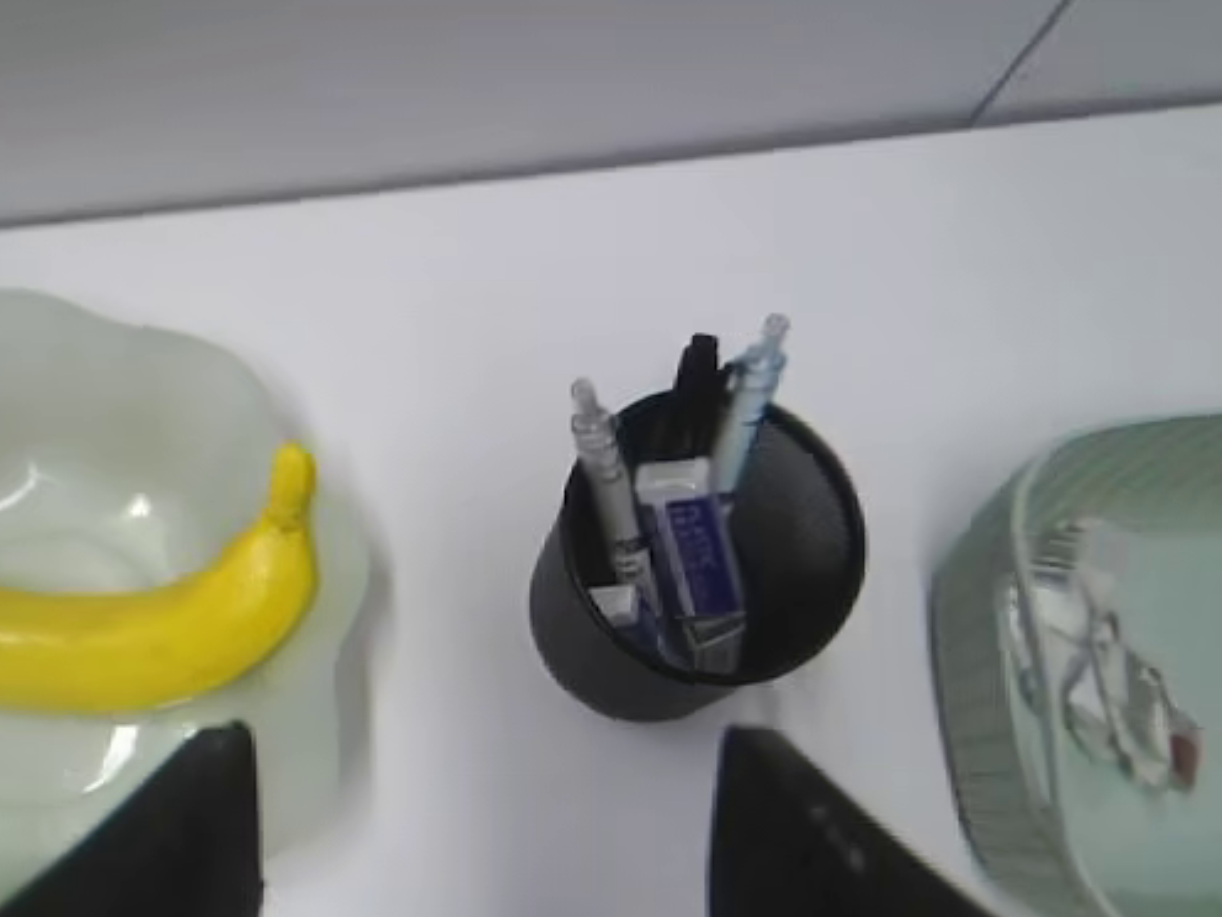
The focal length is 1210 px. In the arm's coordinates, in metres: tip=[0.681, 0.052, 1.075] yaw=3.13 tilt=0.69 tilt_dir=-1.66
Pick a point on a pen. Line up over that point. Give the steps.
Pen: pixel (602, 464)
Going straight down, the gripper lands at: (409, 873)
Gap right in the image ≈ 0.047 m
Gap up in the image ≈ 0.106 m
Image right, in the arm's axes = (cos(yaw), sin(yaw)) = (cos(3.13), sin(3.13)) = (-1.000, 0.012)
Image up, in the arm's axes = (-sin(yaw), cos(yaw)) = (-0.012, -1.000)
Move = gap right × image right + gap up × image up = 0.047 × (-1.000, 0.012) + 0.106 × (-0.012, -1.000) = (-0.048, -0.105) m
Goal = tip + move = (0.681, 0.052) + (-0.048, -0.105) = (0.633, -0.053) m
Distance to move = √((-0.048)² + (-0.105)²) = 0.115 m
Lined up to begin with (within 0.02 m)? 0.115 ≥ 0.02, so no
